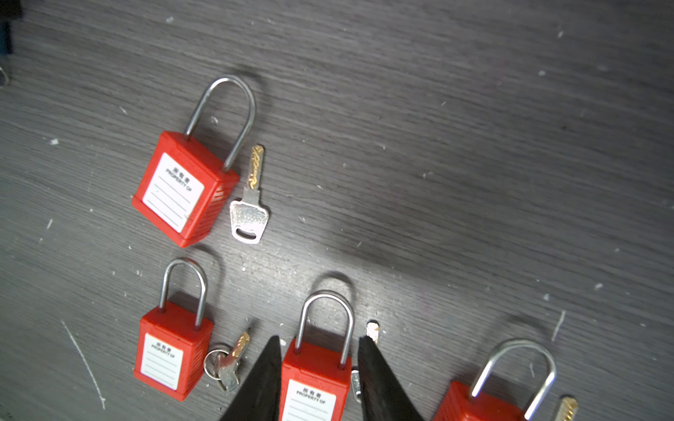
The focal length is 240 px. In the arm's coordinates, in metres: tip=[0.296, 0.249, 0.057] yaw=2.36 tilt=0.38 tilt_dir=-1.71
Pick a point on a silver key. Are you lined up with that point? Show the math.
Silver key: pixel (249, 215)
Where the gripper would land: (335, 302)
Error right in the image ≈ -0.053 m
Error up in the image ≈ 0.041 m
Image right, in the arm's axes = (cos(yaw), sin(yaw)) = (cos(2.36), sin(2.36)) = (-0.710, 0.704)
Image up, in the arm's axes = (-sin(yaw), cos(yaw)) = (-0.704, -0.710)
Move = error right * image right + error up * image up = -0.053 * (-0.710, 0.704) + 0.041 * (-0.704, -0.710) = (0.009, -0.066) m
New position = tip + move = (0.296, 0.249) + (0.009, -0.066) = (0.305, 0.183) m
Length of the move = sqrt(0.009^2 + (-0.066)^2) = 0.067 m
Lined up (within 0.02 m)? 0.067 >= 0.02, so no
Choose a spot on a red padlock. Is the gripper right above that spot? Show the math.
Red padlock: pixel (188, 183)
Where the gripper would land: (335, 302)
Error right in the image ≈ -0.075 m
Error up in the image ≈ 0.058 m
Image right, in the arm's axes = (cos(yaw), sin(yaw)) = (cos(2.36), sin(2.36)) = (-0.710, 0.704)
Image up, in the arm's axes = (-sin(yaw), cos(yaw)) = (-0.704, -0.710)
Move = error right * image right + error up * image up = -0.075 * (-0.710, 0.704) + 0.058 * (-0.704, -0.710) = (0.012, -0.094) m
New position = tip + move = (0.296, 0.249) + (0.012, -0.094) = (0.308, 0.155) m
Length of the move = sqrt(0.012^2 + (-0.094)^2) = 0.095 m
Lined up (within 0.02 m)? 0.095 >= 0.02, so no
